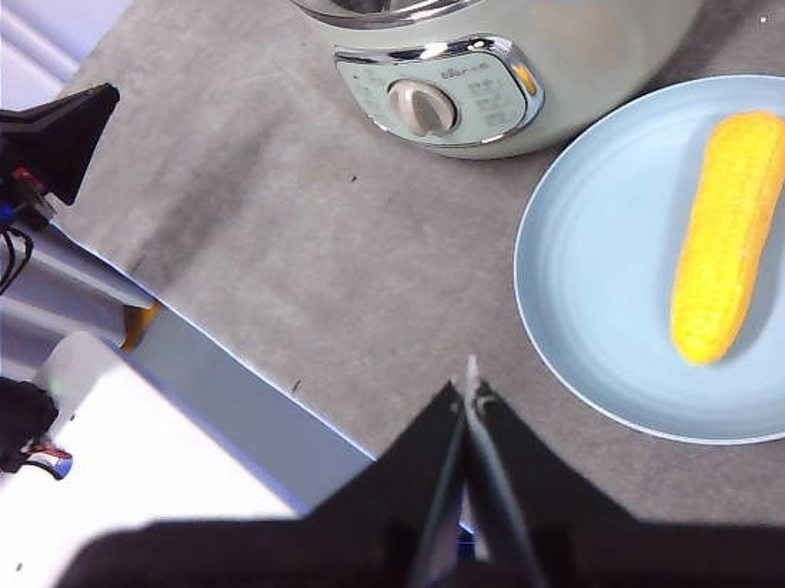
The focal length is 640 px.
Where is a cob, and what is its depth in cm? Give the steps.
Location: (732, 234)
Edges: (687, 361), (760, 111)
Apparent size = sqrt((760 - 687)**2 + (361 - 111)**2) = 260 px
Actual size ~ 13.0 cm
Depth = focal length * actual size / apparent size = 640 * 13.0 / 260 = 32.0 cm
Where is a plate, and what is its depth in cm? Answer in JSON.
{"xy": [600, 274], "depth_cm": 35.8}
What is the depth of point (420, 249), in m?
0.424
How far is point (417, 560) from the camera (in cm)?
7.4
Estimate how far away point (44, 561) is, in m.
0.449
